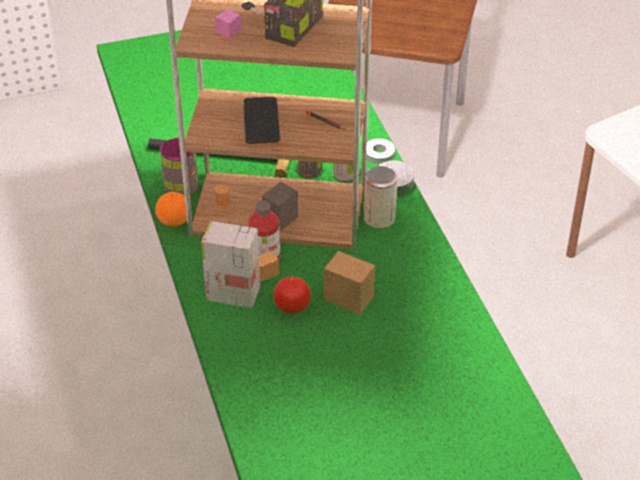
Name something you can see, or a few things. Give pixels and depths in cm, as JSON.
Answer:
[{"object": "box", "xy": [291, 19], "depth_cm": 238.2}, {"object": "block", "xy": [283, 203], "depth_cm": 267.9}]

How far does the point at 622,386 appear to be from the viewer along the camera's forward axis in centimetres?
349.1

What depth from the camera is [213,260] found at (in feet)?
8.24

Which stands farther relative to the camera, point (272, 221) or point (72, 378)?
point (72, 378)

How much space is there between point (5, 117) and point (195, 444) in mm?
1533

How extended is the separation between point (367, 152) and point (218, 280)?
0.54m

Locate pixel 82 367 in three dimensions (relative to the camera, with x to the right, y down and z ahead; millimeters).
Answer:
(-641, 344, 3539)

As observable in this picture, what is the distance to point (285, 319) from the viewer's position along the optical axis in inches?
100.60

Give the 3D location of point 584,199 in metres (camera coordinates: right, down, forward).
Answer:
(0.745, -0.114, 3.694)

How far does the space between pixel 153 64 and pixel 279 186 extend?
0.64m

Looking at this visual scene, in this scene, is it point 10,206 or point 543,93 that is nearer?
point 10,206

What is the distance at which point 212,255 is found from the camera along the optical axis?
250.1 centimetres

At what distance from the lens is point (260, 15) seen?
2496 mm

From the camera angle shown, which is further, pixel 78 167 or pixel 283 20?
pixel 78 167

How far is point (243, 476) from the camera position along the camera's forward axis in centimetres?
228.3

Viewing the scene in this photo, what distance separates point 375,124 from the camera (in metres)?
3.00

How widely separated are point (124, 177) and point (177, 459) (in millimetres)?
1124

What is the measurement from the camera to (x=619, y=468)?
3.29 metres
